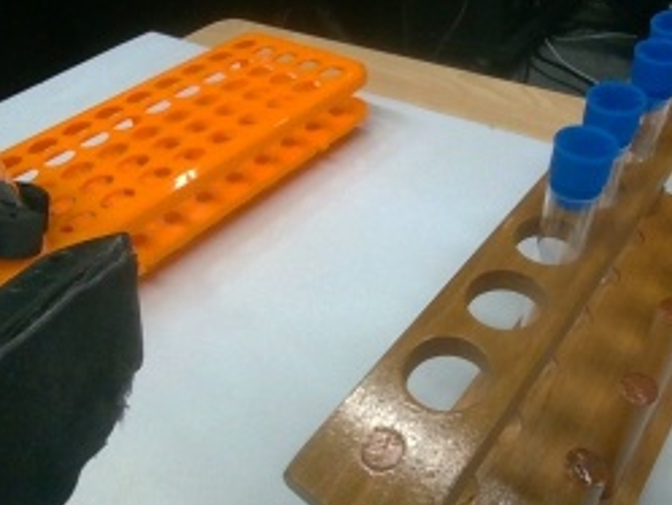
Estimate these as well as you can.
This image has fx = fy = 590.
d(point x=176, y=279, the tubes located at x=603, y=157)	9.3 inches.
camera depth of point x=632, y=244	10.6 inches.
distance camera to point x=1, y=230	10.0 inches.
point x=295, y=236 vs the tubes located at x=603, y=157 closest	The tubes located at x=603, y=157.
